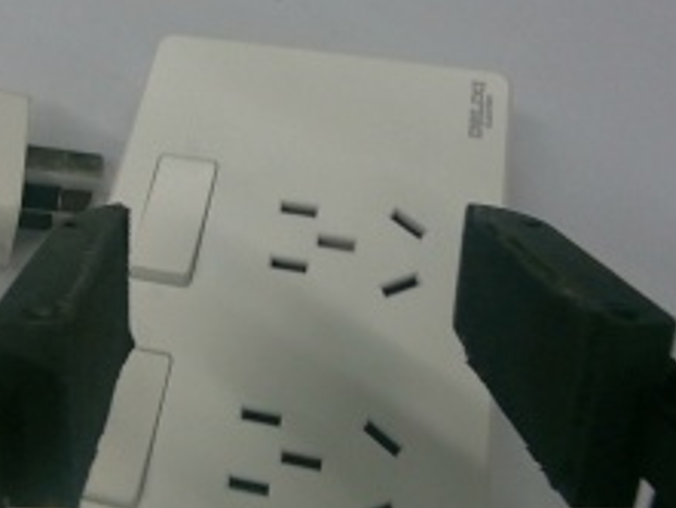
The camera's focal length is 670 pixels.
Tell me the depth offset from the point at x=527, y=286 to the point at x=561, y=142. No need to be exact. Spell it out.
Four inches.
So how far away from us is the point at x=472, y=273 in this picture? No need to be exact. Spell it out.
Four inches.
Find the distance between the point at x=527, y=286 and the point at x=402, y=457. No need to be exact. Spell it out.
Two inches.
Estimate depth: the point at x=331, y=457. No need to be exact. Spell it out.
Five inches.
